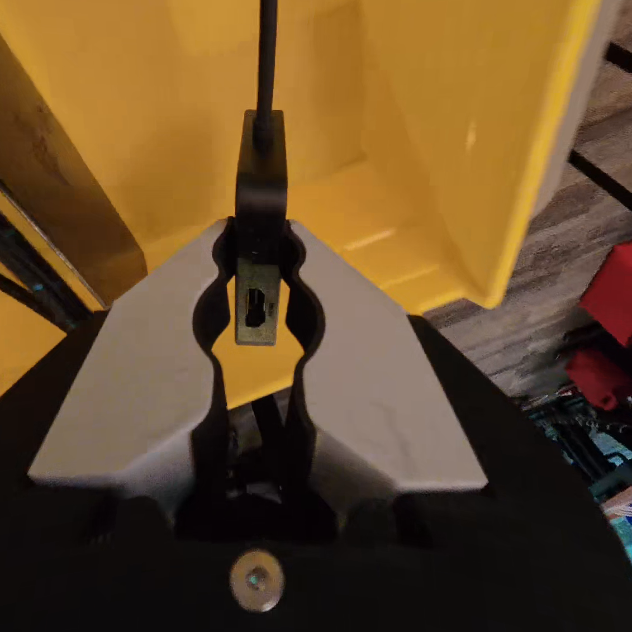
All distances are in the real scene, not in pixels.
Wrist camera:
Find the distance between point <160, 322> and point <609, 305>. 2.455 m
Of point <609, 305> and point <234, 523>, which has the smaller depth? point <234, 523>
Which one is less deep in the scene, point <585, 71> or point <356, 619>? point <356, 619>
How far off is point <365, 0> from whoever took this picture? 0.172 m
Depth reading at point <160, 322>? 0.089 m
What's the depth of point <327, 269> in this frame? 0.109 m
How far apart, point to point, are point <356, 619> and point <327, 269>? 0.072 m
